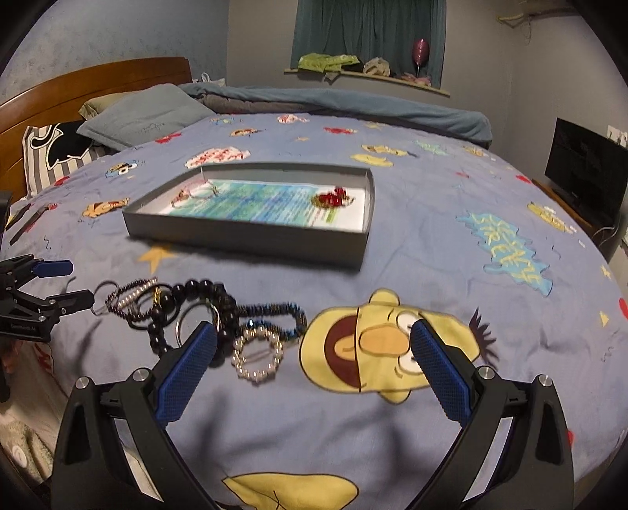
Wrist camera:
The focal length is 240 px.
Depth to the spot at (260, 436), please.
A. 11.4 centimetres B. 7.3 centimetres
A. 11.4 centimetres
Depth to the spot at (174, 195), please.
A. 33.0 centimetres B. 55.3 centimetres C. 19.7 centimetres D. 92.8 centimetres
A. 33.0 centimetres
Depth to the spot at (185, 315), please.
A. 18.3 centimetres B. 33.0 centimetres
A. 18.3 centimetres
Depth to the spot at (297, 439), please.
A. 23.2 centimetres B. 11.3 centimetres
B. 11.3 centimetres
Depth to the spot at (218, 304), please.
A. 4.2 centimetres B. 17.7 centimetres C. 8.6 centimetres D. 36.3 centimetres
B. 17.7 centimetres
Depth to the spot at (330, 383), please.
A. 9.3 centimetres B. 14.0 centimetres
B. 14.0 centimetres
